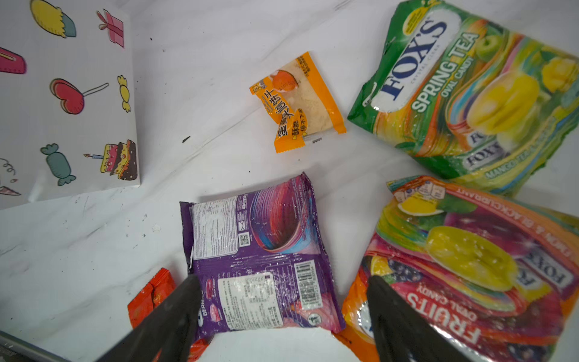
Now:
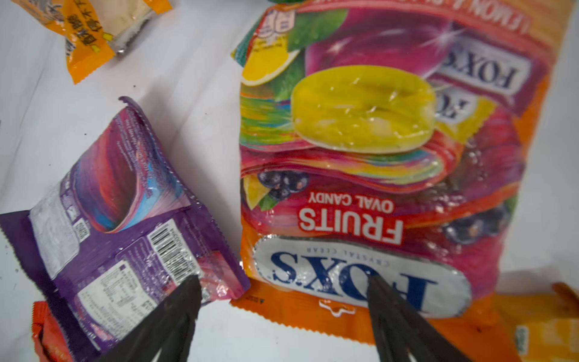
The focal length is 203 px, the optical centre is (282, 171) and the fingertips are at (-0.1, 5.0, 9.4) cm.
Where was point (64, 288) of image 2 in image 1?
[204, 270]
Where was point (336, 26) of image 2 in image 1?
[468, 210]
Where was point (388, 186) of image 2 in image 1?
[476, 305]
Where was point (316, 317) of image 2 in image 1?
out of view
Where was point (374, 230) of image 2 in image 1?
[458, 328]
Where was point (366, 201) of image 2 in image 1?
[457, 307]
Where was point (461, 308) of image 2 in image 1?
out of view
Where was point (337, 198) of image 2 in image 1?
[437, 297]
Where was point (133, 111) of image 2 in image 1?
[304, 181]
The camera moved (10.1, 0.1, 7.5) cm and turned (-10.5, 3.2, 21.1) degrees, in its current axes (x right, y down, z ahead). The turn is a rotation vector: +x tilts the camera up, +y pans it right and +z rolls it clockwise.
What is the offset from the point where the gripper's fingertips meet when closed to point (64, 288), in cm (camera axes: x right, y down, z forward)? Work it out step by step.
In image 1: (204, 270)
Lens distortion: small
With the camera's turn undone = (204, 270) rotated by (10.5, -3.2, -21.1) degrees = (230, 251)
Disparity in x = 230 - 64 = 166 px
Pixels from centre = 230 - 282 = -52 px
Depth = (focal length * move right - pixels from centre * move ahead) / disparity = (203 * 10.1 - (-52) * 7.5) / 166 = (2050.3 - (-390)) / 166 = 2440.3 / 166 = 14.7 cm
Right of the camera ≈ -15.8 cm
Down from the camera ≈ 8.0 cm
From the fingertips = (right, down, depth) - fingertips = (-15.8, 8.0, 14.7) - (-0.1, 5.0, 9.4) = (-15.7, 3.0, 5.3) cm
If I closed now, would that point be between the fingertips? no
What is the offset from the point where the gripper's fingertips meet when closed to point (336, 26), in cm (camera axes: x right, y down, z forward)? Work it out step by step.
In image 1: (468, 210)
Lens distortion: small
With the camera's turn undone = (468, 210) rotated by (10.5, -3.2, -21.1) degrees = (445, 108)
Disparity in x = 445 - 336 = 109 px
Pixels from centre = 445 - 282 = 163 px
Depth = (focal length * move right - pixels from centre * move ahead) / disparity = (203 * 10.1 - 163 * 7.5) / 109 = (2050.3 - 1222.5) / 109 = 827.8 / 109 = 7.6 cm
Right of the camera ≈ 2.1 cm
Down from the camera ≈ -5.1 cm
From the fingertips = (right, down, depth) - fingertips = (2.1, -5.1, 7.6) - (-0.1, 5.0, 9.4) = (2.2, -10.1, -1.8) cm
If I closed now, would that point be between the fingertips? no
